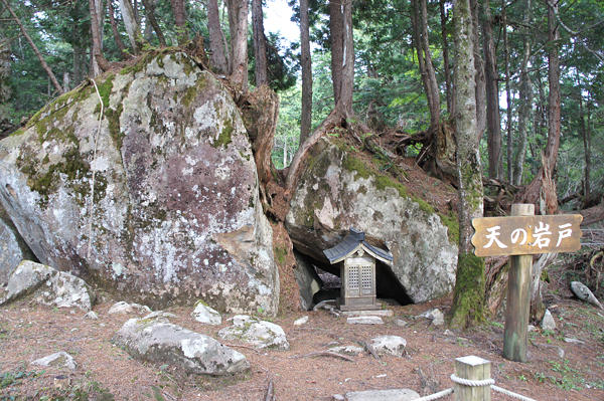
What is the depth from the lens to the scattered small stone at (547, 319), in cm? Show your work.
Opposite edges: (547, 309), (547, 330)
Physical size across the line of sight ≈ 35.8 cm
Apparent size = 330 − 309 = 21 px
Focal length ≈ 380 px
Distance from the camera = focal length × physical size ÷ apparent size = 380 × 35.8 ÷ 21 = 647.8 cm
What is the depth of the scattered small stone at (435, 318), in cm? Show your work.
Opposite edges: (428, 311), (442, 325)
Physical size across the line of sight ≈ 33.7 cm
Apparent size = √((442 − 428)² + (325 − 311)²) = 20 px
Distance from the camera = focal length × physical size ÷ apparent size = 380 × 33.7 ÷ 20 = 640.3 cm
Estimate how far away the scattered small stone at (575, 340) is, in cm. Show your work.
Opposite edges: (563, 339), (584, 342)
Physical size across the line of sight ≈ 33.5 cm
Apparent size = √((584 − 563)² + (342 − 339)²) = 21 px
Distance from the camera = focal length × physical size ÷ apparent size = 380 × 33.5 ÷ 21 = 606.2 cm
